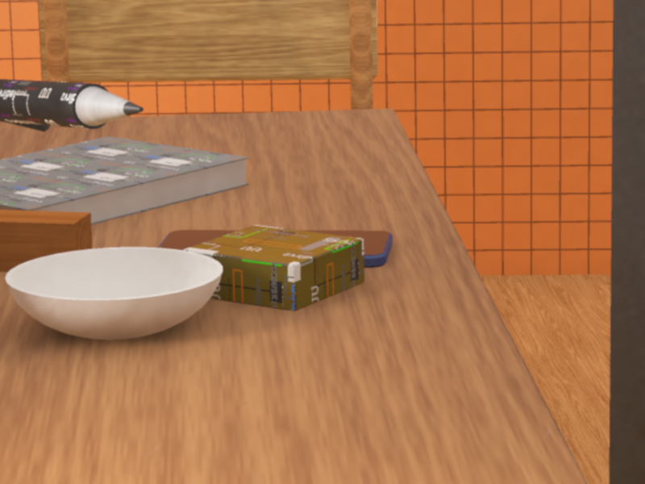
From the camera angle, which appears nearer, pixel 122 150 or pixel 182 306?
pixel 182 306

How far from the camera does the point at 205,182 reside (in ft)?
5.43

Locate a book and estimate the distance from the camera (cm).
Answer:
(114,177), 162.2 cm

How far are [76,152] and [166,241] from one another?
0.867 feet

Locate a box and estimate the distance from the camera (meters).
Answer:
(284, 266), 1.330 meters

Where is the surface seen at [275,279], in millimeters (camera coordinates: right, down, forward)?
(-28, 22, 1335)

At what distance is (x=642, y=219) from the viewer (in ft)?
6.24

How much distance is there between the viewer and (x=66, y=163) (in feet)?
5.51

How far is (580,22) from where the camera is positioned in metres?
3.96

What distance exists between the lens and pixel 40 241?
1.43 m

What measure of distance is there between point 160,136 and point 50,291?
0.57 m

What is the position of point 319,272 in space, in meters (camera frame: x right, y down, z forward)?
(-0.002, 0.018, 1.351)

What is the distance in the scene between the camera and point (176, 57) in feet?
9.21

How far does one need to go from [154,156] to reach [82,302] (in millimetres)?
465

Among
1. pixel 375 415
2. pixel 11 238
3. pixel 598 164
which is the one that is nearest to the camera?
pixel 375 415

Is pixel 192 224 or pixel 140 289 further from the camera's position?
pixel 192 224

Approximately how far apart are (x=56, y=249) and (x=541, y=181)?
104.62 inches

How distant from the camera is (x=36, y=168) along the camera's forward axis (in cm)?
166.0

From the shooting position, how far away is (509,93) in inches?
157.21
